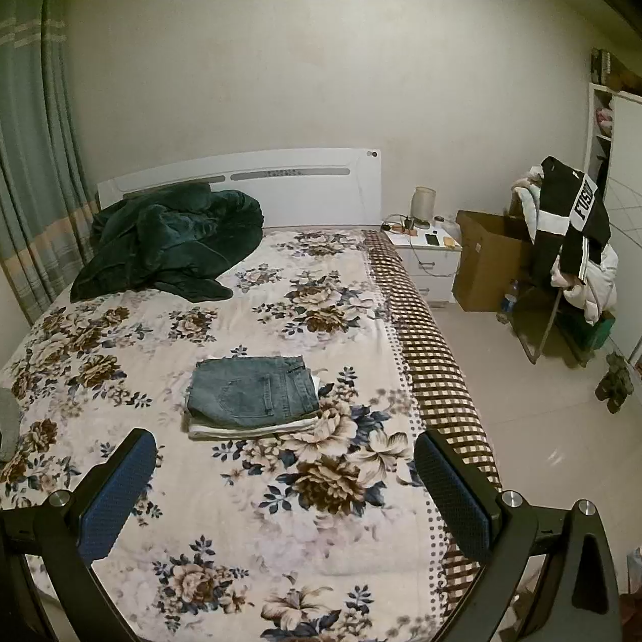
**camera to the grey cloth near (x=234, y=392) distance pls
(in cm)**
77.7 centimeters

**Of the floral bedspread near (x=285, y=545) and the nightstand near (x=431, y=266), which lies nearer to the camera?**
the floral bedspread

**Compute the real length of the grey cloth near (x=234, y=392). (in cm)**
31.1 centimeters

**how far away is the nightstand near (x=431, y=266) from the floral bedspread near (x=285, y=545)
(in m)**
1.681 meters

